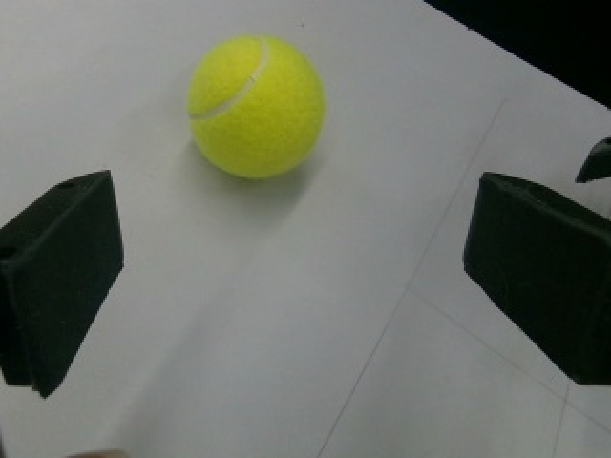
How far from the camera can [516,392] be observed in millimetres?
207

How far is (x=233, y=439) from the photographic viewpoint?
0.518 feet

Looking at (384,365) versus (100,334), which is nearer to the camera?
(100,334)

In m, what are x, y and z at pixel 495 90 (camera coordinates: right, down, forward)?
(0.141, -0.104, 0.323)

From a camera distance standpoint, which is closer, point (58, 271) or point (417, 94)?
point (58, 271)

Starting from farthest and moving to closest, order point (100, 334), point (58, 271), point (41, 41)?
1. point (41, 41)
2. point (100, 334)
3. point (58, 271)

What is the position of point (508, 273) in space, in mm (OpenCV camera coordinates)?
(41, 9, 89)

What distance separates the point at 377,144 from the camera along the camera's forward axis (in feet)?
0.854

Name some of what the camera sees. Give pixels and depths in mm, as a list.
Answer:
- ball (256,92): 170 mm

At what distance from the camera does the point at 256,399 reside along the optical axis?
0.168 m

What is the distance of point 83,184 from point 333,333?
0.448 feet

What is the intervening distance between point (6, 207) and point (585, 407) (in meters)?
0.290

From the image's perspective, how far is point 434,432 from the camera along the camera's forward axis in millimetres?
185

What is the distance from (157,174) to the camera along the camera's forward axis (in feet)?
0.667

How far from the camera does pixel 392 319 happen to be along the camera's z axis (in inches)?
8.08

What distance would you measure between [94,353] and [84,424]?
0.084ft

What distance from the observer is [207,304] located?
180 mm

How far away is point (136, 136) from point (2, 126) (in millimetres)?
64
